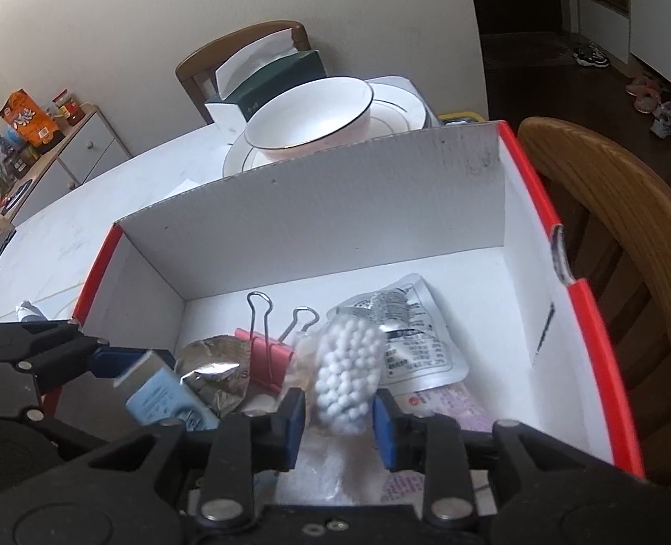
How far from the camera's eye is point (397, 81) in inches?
19.73

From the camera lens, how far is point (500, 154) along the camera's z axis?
206 millimetres

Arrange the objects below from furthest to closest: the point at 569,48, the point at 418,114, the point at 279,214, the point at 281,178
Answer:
the point at 569,48
the point at 418,114
the point at 279,214
the point at 281,178

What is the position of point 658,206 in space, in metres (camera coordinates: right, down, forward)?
(0.248, -0.058, 0.222)

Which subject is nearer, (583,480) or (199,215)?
(583,480)

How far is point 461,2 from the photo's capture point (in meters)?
0.921

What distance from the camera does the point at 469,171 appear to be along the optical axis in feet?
0.737

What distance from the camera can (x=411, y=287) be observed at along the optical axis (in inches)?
9.93

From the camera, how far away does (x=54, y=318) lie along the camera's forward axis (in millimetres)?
419

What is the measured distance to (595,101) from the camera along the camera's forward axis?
5.088 feet

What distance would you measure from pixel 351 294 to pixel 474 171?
0.124 metres

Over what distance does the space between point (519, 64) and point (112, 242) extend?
7.961 feet

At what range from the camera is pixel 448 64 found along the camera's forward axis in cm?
109.1

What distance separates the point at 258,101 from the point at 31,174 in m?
0.994

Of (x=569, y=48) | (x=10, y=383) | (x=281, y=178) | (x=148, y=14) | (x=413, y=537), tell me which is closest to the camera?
(x=413, y=537)

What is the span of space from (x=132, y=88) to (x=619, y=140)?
1.975m

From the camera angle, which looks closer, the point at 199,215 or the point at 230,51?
the point at 199,215

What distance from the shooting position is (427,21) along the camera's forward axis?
980 millimetres

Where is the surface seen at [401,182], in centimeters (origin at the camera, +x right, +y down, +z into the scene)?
(4.1, -5.6, 23.7)

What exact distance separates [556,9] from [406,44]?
2.057 meters

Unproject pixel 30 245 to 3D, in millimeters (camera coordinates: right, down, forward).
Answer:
(-619, -70, 614)

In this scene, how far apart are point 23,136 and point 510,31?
9.466 feet

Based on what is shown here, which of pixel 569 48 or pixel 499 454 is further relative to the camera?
pixel 569 48
